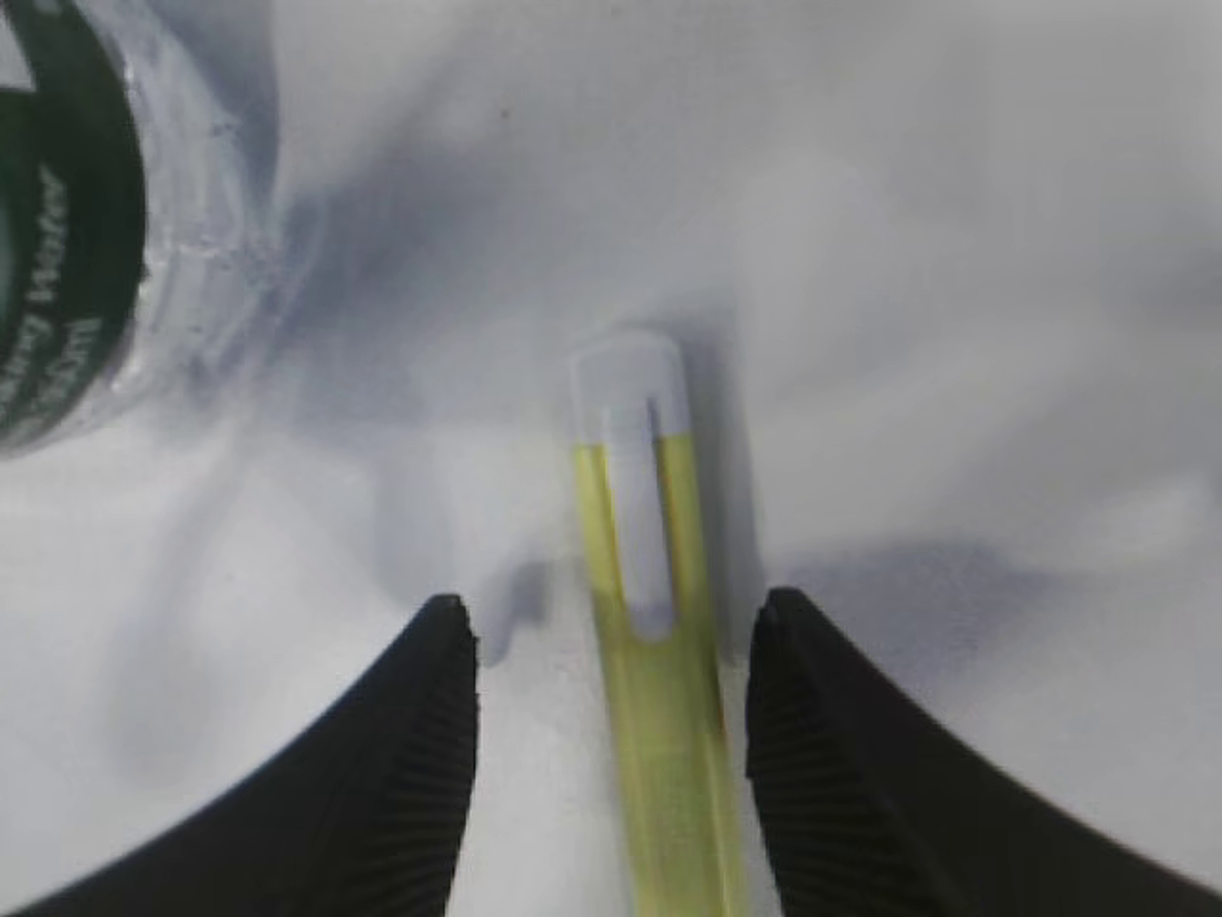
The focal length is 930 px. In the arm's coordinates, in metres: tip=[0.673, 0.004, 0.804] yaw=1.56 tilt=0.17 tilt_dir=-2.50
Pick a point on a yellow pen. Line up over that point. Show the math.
Yellow pen: at (650, 652)
Where the gripper would land: (605, 619)
Gap right in the image ~ 0.006 m
Gap up in the image ~ -0.002 m
Image right, in the arm's axes = (cos(yaw), sin(yaw)) = (cos(1.56), sin(1.56)) = (0.011, 1.000)
Image up, in the arm's axes = (-sin(yaw), cos(yaw)) = (-1.000, 0.011)
Move = gap right * image right + gap up * image up = 0.006 * (0.011, 1.000) + (-0.002) * (-1.000, 0.011) = (0.002, 0.006) m
Target = tip + move = (0.673, 0.004) + (0.002, 0.006) = (0.675, 0.010) m
Distance to move = sqrt(0.002**2 + 0.006**2) = 0.006 m
Lined up to begin with (within 0.02 m)? 0.006 < 0.02, so yes
